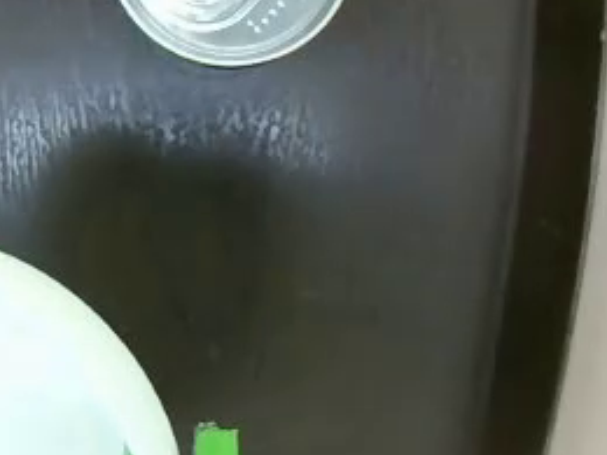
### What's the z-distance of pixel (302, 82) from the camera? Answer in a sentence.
The z-distance from the camera to pixel (302, 82) is 29.3cm.

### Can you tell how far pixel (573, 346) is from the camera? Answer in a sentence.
Along the camera's viewing axis, pixel (573, 346) is 32.4cm out.

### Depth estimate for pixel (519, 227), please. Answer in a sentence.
Pixel (519, 227) appears at a camera distance of 31.1cm.

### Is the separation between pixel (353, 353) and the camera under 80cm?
Yes

